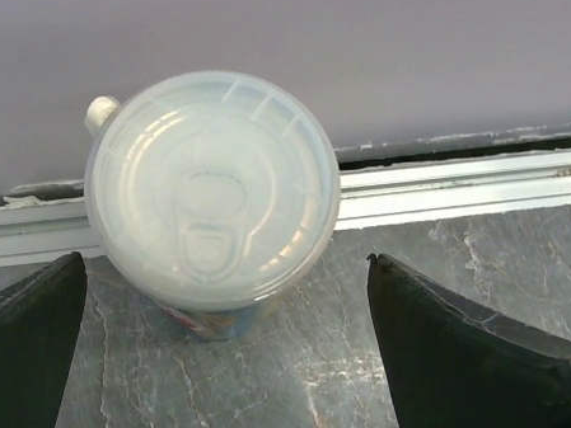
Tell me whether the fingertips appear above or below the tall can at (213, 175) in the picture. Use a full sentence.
The fingertips appear below the tall can at (213, 175) in the picture.
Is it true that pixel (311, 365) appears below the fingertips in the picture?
Yes.
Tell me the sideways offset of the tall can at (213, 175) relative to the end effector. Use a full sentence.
To line the gripper up with the tall can at (213, 175), it needs to move 0.3cm to the left.
